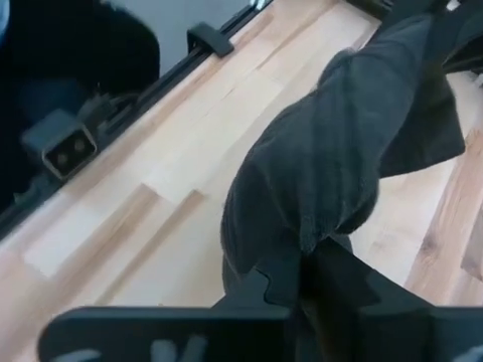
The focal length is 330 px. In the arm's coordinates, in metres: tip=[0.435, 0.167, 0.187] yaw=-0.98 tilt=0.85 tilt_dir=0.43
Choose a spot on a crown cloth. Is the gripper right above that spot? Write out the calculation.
Crown cloth: at (339, 172)
Spot straight below the gripper: (302, 238)
Offset right in the image ≈ 0.006 m
Offset up in the image ≈ 0.014 m
Image right, in the arm's axes = (cos(yaw), sin(yaw)) = (cos(-0.98), sin(-0.98)) = (0.557, -0.830)
Image up, in the arm's axes = (-sin(yaw), cos(yaw)) = (0.830, 0.557)
Move = offset right × image right + offset up × image up = 0.006 × (0.557, -0.830) + 0.014 × (0.830, 0.557) = (0.015, 0.003) m
New position = tip + move = (0.435, 0.167) + (0.015, 0.003) = (0.450, 0.170) m
Length of the move = √(0.015² + 0.003²) = 0.015 m
Lined up (within 0.02 m)? 0.015 < 0.02, so yes
